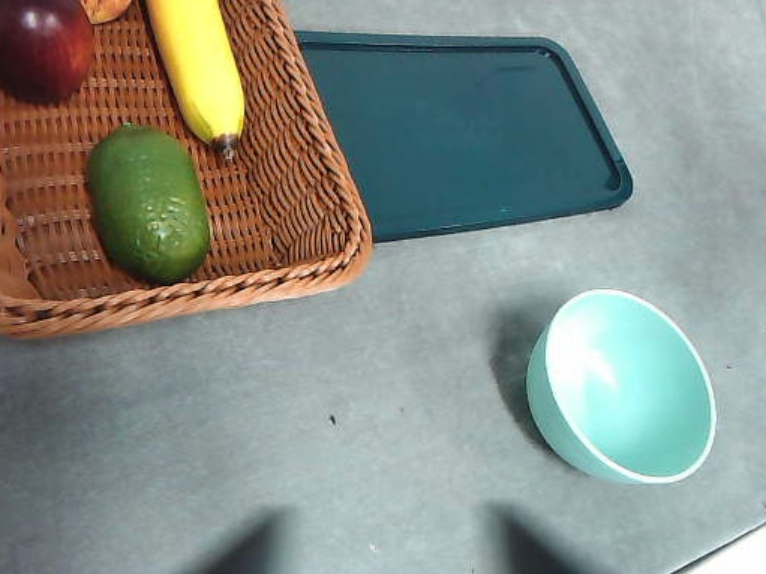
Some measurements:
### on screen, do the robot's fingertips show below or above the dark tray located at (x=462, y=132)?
The robot's fingertips appear below the dark tray located at (x=462, y=132) in the image.

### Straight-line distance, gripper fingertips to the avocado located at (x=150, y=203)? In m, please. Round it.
The avocado located at (x=150, y=203) is 0.24 meters away.

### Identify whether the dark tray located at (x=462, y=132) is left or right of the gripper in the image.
The dark tray located at (x=462, y=132)? right.

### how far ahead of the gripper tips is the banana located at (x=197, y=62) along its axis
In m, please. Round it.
Looks like 0.30 meters.

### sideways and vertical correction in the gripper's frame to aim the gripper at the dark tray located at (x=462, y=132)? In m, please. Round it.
You'd move 0.05 meters right and 0.05 meters up.

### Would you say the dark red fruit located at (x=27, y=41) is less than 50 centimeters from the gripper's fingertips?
Yes.

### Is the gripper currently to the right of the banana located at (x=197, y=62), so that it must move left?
Yes.

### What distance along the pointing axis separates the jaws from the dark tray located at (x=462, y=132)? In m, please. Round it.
Close to 0.42 meters.

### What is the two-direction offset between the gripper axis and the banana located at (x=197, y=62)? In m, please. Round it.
Move 0.11 meters left and 0.09 meters up.

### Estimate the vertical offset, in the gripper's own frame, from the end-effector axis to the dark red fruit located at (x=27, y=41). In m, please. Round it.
Shift 0.10 meters up.

